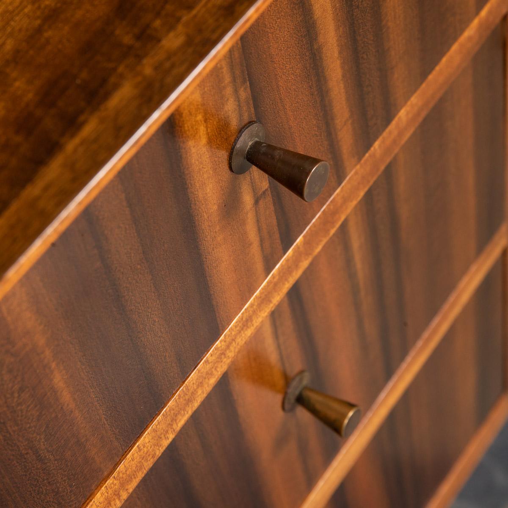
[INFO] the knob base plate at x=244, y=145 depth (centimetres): 29.7
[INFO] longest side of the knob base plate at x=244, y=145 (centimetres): 1.7
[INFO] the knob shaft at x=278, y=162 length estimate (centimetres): 3.0
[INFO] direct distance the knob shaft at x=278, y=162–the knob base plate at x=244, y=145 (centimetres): 1.3
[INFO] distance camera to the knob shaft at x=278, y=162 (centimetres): 29.0
